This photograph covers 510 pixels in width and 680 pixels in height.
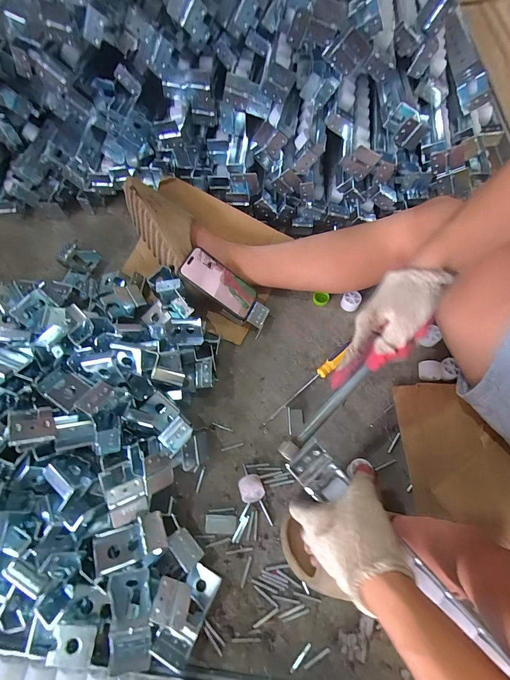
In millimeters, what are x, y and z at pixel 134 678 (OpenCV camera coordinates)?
(-140, 394, 370)

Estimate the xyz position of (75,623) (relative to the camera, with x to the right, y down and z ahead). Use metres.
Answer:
(-0.213, 0.337, 0.378)

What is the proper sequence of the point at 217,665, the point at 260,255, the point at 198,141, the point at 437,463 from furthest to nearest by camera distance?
1. the point at 198,141
2. the point at 260,255
3. the point at 437,463
4. the point at 217,665

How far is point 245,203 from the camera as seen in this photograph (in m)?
0.653

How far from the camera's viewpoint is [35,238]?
728mm

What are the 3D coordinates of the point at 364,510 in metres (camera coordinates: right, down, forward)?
(0.104, 0.161, 0.302)

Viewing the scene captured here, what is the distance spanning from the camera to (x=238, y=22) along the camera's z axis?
0.562 m

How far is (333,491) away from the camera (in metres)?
0.349

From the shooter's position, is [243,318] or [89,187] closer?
[243,318]

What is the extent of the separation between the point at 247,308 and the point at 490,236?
14.43 inches

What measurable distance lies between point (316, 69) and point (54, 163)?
59.2 centimetres

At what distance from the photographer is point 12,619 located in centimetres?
39.6

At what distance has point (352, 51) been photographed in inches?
19.46

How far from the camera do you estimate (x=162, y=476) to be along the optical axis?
0.440 meters

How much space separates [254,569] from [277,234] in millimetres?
587

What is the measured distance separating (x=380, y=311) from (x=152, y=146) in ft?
2.184

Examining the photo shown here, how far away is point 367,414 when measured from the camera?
545 mm

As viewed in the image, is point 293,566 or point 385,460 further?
point 385,460

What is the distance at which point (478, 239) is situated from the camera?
13.60 inches

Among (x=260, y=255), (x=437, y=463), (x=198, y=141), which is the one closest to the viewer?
(x=437, y=463)

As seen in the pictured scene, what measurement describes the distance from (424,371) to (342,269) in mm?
228

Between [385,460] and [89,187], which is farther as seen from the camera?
[89,187]

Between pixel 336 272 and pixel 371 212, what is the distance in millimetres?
181
